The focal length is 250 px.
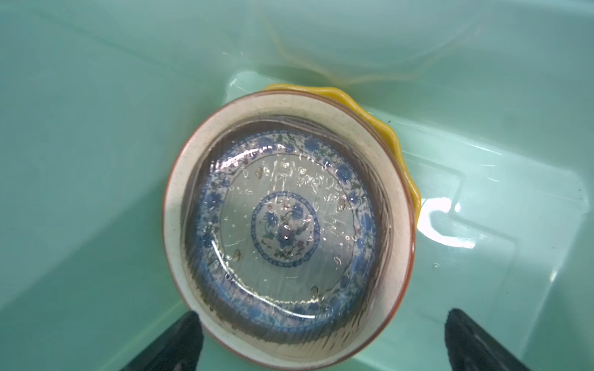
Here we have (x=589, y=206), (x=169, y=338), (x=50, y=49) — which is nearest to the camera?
(x=169, y=338)

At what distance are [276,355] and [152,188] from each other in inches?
5.74

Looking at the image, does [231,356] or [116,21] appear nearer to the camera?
[116,21]

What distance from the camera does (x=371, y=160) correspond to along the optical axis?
0.498ft

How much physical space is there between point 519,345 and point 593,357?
0.054 meters

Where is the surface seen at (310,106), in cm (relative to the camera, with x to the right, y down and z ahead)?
(1.0, -4.8, 16.0)

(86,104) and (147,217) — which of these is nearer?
(86,104)

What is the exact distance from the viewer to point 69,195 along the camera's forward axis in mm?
153

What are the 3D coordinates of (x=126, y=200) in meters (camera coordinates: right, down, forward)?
(-0.115, 0.009, 0.183)

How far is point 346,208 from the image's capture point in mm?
171

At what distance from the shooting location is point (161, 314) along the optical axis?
21.8 centimetres

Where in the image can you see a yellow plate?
(390, 139)

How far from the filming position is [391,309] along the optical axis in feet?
0.498

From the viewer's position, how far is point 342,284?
175 mm

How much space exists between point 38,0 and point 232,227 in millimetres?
146

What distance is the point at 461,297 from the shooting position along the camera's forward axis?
196 millimetres

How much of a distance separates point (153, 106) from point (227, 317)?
15.0cm

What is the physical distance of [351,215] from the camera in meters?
0.170
